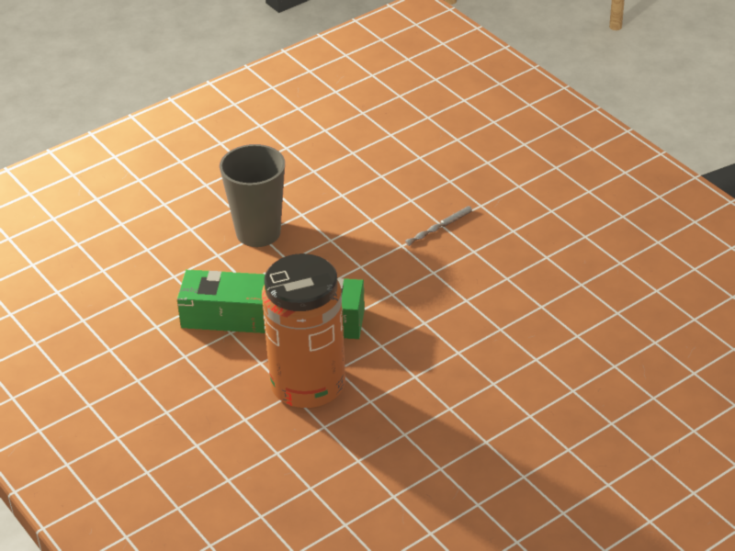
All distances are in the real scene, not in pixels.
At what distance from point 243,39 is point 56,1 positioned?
0.470 metres

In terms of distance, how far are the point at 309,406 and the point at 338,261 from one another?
0.227 meters

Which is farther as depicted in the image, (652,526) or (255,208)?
(255,208)

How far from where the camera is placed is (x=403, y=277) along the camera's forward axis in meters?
1.802

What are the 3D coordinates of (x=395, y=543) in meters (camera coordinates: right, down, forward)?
(0.026, 0.246, 1.531)

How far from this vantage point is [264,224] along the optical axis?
1.821 meters

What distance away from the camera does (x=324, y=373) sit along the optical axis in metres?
1.629

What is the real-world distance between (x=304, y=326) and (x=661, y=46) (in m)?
2.242

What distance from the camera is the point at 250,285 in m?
1.736

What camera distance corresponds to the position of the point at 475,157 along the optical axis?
1.956 m

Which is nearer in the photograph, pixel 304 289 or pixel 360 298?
pixel 304 289

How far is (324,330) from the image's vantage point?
1.592 meters

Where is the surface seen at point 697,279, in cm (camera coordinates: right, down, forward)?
(35.4, 0.4, 178.9)

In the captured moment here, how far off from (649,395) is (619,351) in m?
0.067

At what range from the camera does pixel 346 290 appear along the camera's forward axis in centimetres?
172.6

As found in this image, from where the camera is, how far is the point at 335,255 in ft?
6.010

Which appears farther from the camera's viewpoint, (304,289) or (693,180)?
(693,180)
